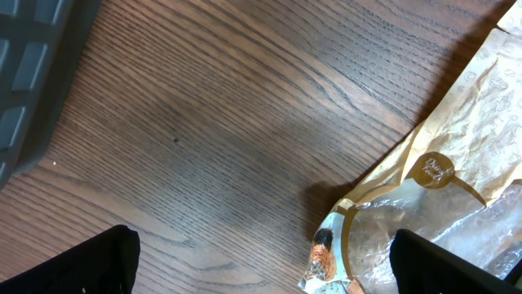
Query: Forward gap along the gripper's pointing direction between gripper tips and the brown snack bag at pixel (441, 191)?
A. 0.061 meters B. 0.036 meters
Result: A
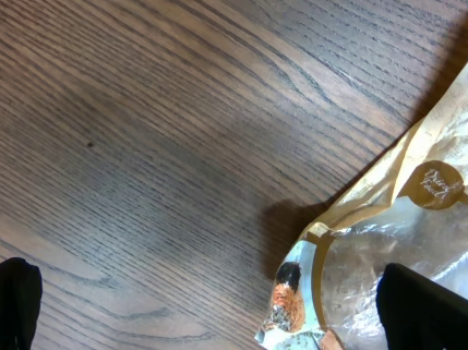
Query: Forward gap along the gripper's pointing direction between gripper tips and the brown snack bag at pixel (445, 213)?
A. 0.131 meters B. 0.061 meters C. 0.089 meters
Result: B
